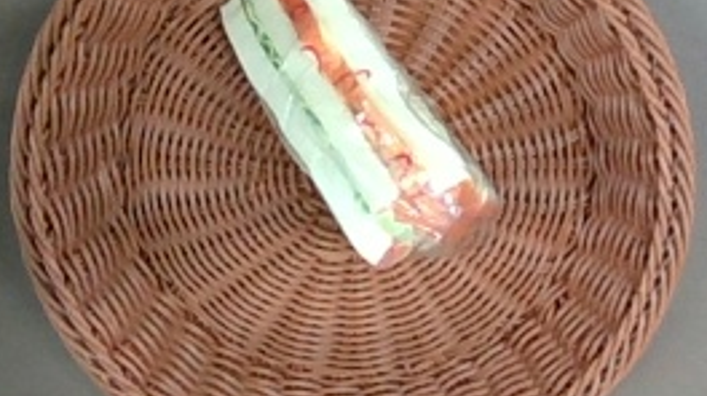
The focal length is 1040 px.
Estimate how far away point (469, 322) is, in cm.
50.6
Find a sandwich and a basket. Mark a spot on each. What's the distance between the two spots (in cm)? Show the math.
Sandwich: pixel (349, 103), depth ≈ 38.8 cm
Basket: pixel (172, 335), depth ≈ 50.2 cm
Difference in the image plane ≈ 13.7 cm
Depth difference = 50.2 - 38.8 = 11.4 cm
Distance = sqrt(difference in the image plane^2 + depth difference^2) = sqrt(13.7^2 + 11.4^2) = 17.8 cm
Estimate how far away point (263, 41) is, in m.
0.421
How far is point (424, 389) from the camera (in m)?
0.508
